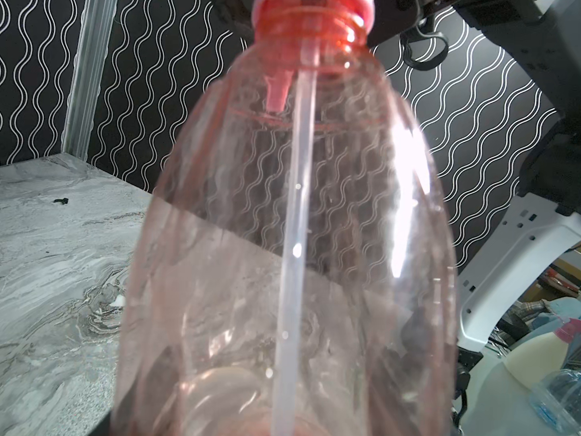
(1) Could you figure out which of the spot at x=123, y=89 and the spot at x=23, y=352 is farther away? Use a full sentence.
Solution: Comparing the spot at x=23, y=352 and the spot at x=123, y=89, the more distant object is the spot at x=123, y=89.
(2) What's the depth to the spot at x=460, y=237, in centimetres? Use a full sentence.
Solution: The camera depth at the spot at x=460, y=237 is 68.7 cm.
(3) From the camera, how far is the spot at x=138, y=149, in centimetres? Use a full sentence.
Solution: By my estimate, the spot at x=138, y=149 is 60.9 cm from the camera.
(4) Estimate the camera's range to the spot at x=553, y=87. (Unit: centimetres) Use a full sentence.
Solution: Looking through the camera, the spot at x=553, y=87 is about 25.6 cm away.
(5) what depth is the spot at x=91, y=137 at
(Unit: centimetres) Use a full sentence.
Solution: Seen from the camera, the spot at x=91, y=137 lies at a depth of 59.3 cm.
